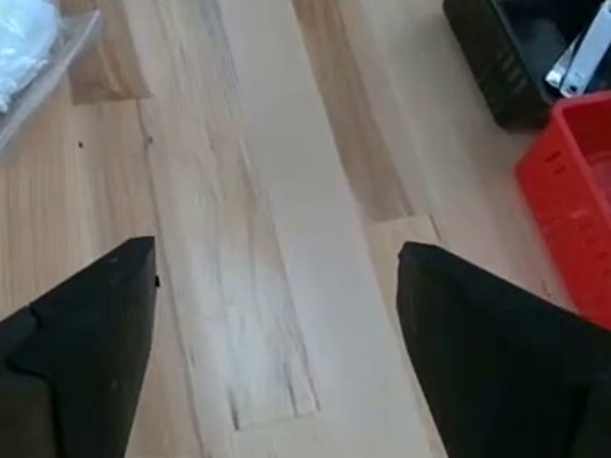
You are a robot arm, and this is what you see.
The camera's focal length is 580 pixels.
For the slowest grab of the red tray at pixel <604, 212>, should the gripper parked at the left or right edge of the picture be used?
left
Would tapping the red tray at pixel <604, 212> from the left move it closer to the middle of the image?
no
